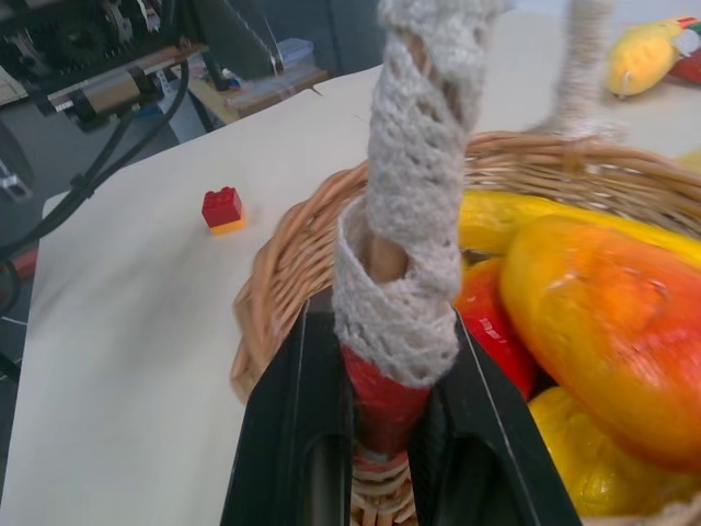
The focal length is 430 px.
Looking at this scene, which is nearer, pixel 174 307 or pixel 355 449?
pixel 355 449

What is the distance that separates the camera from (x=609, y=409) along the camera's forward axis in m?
0.125

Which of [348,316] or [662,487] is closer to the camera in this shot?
[348,316]

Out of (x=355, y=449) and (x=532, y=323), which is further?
(x=532, y=323)

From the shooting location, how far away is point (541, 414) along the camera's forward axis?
14.8 cm

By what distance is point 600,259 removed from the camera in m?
0.138

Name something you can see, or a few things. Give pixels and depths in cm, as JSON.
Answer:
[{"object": "handle", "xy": [387, 411], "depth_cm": 6.5}]

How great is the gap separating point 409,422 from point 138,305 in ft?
1.060

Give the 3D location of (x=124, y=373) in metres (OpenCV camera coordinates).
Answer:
(-0.148, 0.074, 0.288)

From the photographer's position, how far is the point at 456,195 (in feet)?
0.195

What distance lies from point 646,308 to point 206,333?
256 mm

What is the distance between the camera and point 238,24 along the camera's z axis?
13.8cm

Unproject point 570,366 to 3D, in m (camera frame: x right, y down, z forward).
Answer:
(0.071, 0.033, 0.134)

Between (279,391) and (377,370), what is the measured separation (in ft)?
0.047

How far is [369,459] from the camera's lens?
7.3 centimetres

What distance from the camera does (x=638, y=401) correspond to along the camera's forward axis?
0.117 metres

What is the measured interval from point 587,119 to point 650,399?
0.536 feet

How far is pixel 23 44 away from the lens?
0.148m
